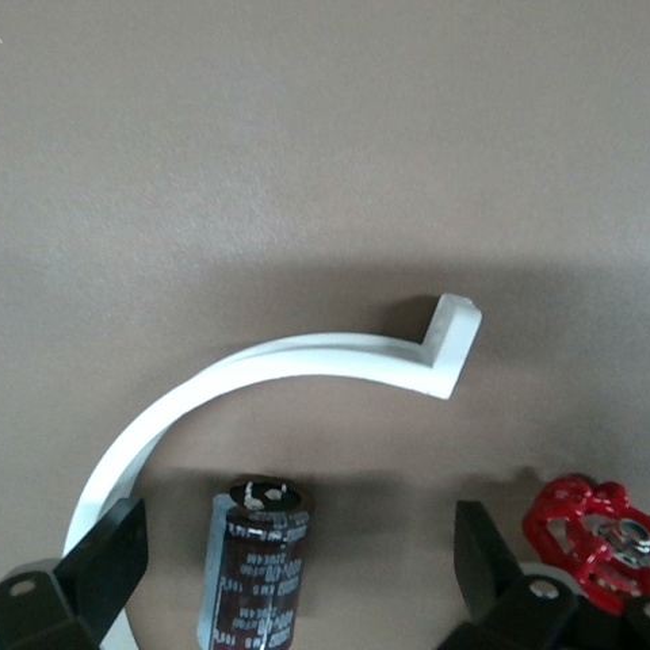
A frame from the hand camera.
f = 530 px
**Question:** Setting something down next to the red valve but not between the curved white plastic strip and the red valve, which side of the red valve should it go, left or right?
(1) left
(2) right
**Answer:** 2

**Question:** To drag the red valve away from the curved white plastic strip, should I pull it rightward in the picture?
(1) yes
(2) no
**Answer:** 1

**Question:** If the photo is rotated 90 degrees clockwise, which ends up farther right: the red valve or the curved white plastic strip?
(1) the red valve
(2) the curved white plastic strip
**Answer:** 2

